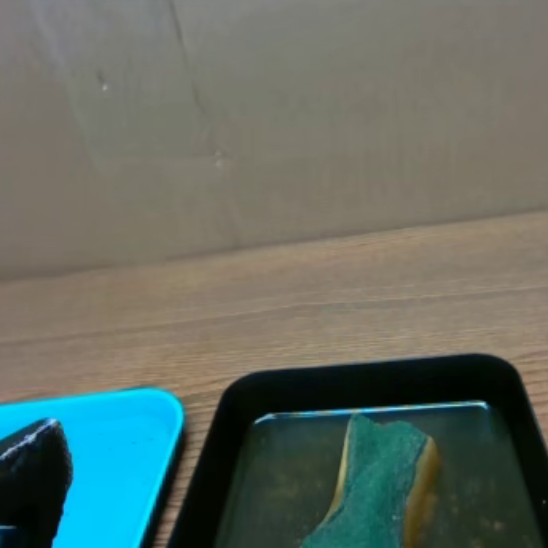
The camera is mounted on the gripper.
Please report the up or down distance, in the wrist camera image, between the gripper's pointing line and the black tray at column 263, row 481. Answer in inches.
down by 7.2
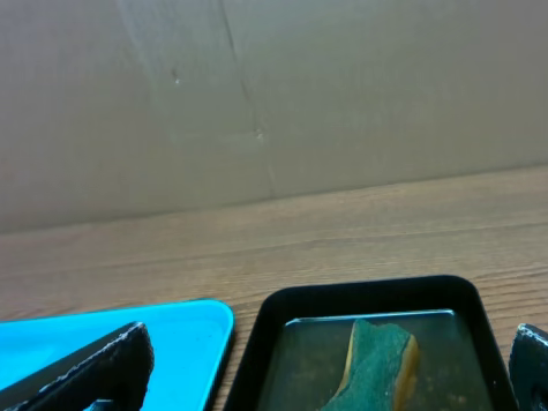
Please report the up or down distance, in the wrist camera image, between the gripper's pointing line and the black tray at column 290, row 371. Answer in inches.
down by 7.2
